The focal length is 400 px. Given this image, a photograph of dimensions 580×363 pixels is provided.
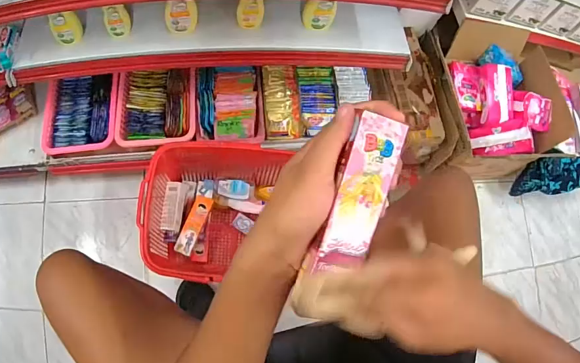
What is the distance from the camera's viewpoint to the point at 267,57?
837mm

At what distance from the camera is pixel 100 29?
746 mm

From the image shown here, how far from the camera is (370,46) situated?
32.79 inches

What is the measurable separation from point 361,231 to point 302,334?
0.399m

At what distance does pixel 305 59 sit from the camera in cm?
85.5

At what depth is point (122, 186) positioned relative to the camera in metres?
1.008

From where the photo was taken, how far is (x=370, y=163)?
0.916 feet

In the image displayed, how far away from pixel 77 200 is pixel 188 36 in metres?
0.546

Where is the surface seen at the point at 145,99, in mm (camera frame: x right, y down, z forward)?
(-362, -207, 947)

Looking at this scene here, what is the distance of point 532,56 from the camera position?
98.9cm

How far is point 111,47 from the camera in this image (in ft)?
2.464

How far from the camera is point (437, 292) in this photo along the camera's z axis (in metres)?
0.269

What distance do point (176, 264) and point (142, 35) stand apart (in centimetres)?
55.3

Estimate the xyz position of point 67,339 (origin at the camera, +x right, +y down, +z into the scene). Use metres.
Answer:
(-0.287, 0.201, 0.431)

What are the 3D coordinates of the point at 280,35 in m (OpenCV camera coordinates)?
(-0.019, -0.304, 0.804)
